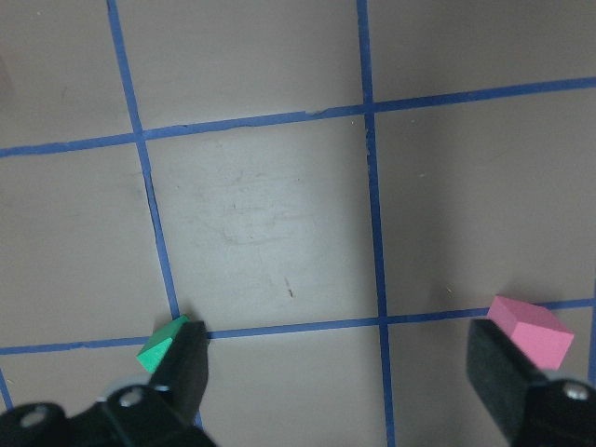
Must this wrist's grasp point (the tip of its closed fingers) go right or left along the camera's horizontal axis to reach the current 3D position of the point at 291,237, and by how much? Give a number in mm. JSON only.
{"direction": "left", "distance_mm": 27}

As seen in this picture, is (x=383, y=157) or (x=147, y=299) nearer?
(x=383, y=157)

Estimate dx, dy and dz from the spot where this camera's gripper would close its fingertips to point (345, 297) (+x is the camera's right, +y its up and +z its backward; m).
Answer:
(0.033, -0.047, -0.337)

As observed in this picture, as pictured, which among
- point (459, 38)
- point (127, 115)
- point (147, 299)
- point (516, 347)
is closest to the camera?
point (516, 347)

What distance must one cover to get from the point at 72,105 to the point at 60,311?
0.240 meters

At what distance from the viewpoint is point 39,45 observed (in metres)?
0.431

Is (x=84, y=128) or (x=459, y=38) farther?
(x=84, y=128)

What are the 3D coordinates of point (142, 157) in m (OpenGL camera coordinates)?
(-0.172, 0.068, -0.459)

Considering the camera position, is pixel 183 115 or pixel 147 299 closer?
pixel 183 115

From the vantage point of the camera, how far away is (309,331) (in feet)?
1.672

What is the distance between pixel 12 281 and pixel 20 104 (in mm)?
204

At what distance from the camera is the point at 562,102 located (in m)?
0.430

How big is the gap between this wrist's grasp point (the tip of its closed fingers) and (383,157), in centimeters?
31.8

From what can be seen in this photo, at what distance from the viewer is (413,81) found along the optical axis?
429 mm

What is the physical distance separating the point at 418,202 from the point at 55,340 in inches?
17.99

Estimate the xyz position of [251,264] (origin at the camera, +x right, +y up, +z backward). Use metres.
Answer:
(-0.060, -0.048, -0.489)

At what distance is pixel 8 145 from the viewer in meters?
0.460

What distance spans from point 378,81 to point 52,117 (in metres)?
0.337

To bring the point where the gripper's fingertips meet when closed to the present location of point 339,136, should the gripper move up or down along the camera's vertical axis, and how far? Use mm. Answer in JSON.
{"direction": "up", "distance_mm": 127}

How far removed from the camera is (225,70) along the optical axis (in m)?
0.432

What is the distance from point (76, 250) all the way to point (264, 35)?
1.027 feet

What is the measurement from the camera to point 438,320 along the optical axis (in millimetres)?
500

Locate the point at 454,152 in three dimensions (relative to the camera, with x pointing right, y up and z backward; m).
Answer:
(0.153, 0.072, -0.447)

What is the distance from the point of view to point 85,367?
53.3 cm

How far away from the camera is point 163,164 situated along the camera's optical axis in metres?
0.461

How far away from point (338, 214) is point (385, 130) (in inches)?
3.93

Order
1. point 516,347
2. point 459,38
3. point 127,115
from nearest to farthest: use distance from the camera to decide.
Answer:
point 516,347, point 459,38, point 127,115
